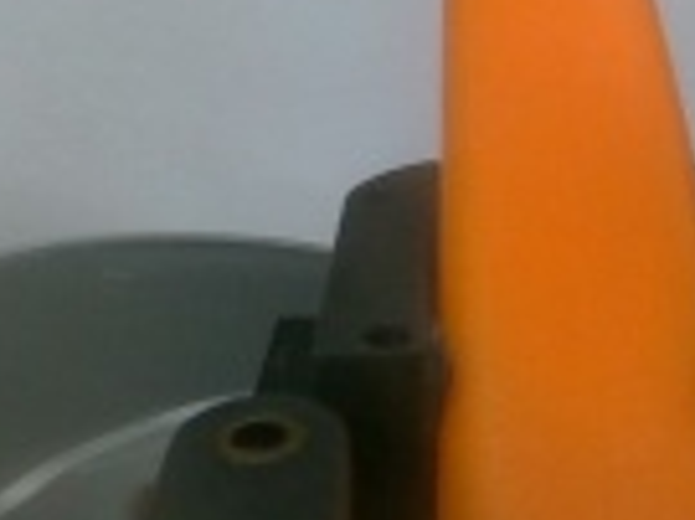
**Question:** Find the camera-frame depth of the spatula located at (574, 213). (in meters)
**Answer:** It's roughly 0.091 meters from the lens.

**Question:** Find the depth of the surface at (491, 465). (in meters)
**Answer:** It's roughly 0.078 meters from the lens.

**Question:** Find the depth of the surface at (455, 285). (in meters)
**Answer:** It's roughly 0.090 meters from the lens.

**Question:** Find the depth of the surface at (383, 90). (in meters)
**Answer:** It's roughly 0.271 meters from the lens.

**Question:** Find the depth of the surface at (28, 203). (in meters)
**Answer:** It's roughly 0.263 meters from the lens.

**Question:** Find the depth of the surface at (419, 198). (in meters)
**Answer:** It's roughly 0.111 meters from the lens.

